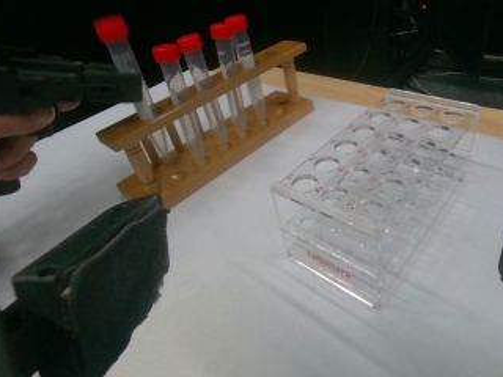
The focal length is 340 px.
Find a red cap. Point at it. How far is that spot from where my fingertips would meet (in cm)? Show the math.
Where the fingertips would meet: at (325, 208), depth ≈ 11.2 cm
Red cap: at (110, 25), depth ≈ 26.1 cm
Forward = object depth − fingertip depth = 26.1 − 11.2 = 14.9 cm
Right of the fingertips ≈ -15.3 cm
Down from the fingertips ≈ -13.1 cm
Distance = √(forward² + right² + down²) = √(14.9² + (-15.3)² + (-13.1)²) = 25.1 cm
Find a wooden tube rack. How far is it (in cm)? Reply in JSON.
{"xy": [170, 175], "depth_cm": 34.7}
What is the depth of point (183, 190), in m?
0.33
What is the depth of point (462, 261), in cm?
24.2
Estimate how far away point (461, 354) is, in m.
0.20
